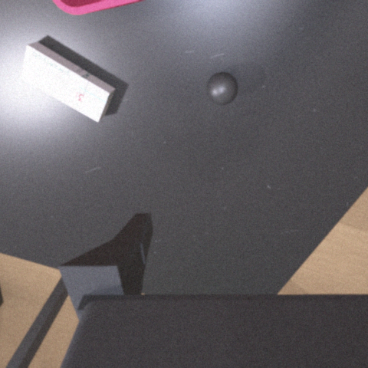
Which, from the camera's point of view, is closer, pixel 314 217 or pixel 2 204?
pixel 314 217

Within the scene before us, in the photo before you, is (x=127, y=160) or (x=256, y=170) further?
(x=127, y=160)

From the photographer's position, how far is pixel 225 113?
42.2 cm

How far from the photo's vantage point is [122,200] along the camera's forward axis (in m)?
0.560

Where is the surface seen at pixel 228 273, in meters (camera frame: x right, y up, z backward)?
(0.101, -0.204, -0.637)

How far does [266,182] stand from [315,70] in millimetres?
189

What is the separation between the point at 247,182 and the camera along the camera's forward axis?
0.487m

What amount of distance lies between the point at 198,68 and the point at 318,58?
0.159 meters

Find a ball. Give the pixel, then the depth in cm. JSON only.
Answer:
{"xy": [222, 88], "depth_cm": 36.1}

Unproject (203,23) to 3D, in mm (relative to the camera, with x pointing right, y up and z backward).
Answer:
(24, 205, -359)

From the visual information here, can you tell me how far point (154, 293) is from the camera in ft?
2.389

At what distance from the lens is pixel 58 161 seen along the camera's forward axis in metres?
0.530

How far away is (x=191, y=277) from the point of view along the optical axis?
666 mm

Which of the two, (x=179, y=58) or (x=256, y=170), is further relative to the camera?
(x=256, y=170)

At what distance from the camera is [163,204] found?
0.548 metres

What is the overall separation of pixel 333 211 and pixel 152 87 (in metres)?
0.374

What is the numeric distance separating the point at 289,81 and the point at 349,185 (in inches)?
8.27

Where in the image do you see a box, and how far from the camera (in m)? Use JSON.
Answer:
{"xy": [66, 81], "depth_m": 0.412}

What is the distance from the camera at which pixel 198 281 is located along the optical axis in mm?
671
